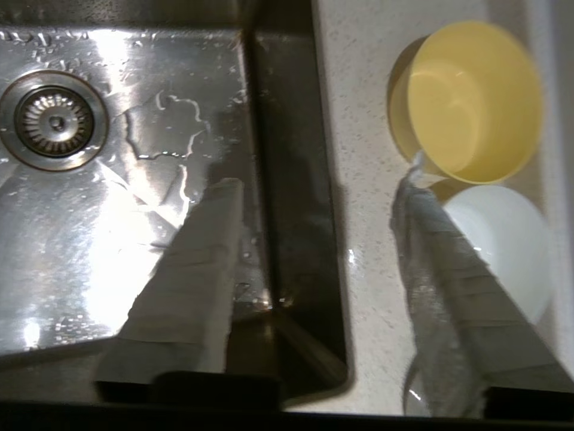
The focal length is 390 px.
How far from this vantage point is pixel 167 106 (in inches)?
18.87

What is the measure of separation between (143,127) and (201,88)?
88mm

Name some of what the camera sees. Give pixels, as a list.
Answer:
- white bowl (507, 239)
- speckled counter (363, 150)
- yellow bowl (472, 102)

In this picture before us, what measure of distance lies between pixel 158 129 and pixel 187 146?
0.133 feet

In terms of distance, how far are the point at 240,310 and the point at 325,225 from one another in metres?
0.206

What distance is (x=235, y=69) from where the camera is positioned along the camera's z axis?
49.9cm

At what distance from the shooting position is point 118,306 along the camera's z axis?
1.470ft

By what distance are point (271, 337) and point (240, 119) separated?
276 mm

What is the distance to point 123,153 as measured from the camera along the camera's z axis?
1.527ft

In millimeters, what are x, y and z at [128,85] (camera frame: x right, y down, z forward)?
(-196, -160, 471)

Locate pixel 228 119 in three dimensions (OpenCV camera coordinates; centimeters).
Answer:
(-7.6, -12.4, 49.4)

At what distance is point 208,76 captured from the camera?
0.492 m

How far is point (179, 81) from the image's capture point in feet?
1.590

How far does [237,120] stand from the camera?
0.496 m

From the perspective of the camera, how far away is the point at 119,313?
44.7 cm
